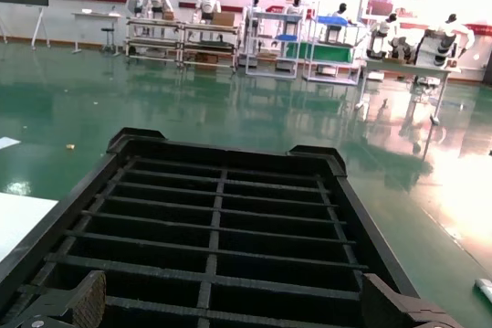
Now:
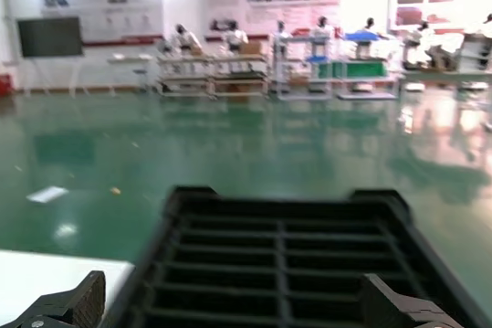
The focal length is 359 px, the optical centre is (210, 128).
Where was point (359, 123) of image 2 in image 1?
[319, 106]
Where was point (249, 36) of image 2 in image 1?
[223, 6]
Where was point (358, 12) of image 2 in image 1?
out of view
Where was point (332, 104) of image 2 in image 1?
[297, 84]
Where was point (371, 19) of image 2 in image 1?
[343, 5]
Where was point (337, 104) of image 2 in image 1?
[301, 85]
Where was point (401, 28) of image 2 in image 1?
[370, 18]
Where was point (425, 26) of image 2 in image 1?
[393, 18]
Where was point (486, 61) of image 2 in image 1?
[442, 58]
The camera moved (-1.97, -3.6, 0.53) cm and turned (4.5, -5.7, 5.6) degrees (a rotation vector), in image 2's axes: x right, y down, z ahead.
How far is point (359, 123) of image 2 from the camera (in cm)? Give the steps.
Same point in image 1: (319, 106)
Lens distortion: small
Corrected for the turn = (319, 106) rotated by (-4.5, 5.7, -5.6) degrees = (358, 121)
Disparity in y = 121 − 123 = -2 px, too small to triangulate
Depth ≈ 458.3 cm
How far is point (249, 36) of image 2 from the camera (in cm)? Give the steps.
Same point in image 1: (223, 6)
Lens distortion: small
Corrected for the turn = (223, 6) rotated by (-4.5, 5.7, -5.6) degrees = (248, 34)
Disparity in y = 34 − 36 = -2 px, too small to triangulate
Depth ≈ 702.2 cm
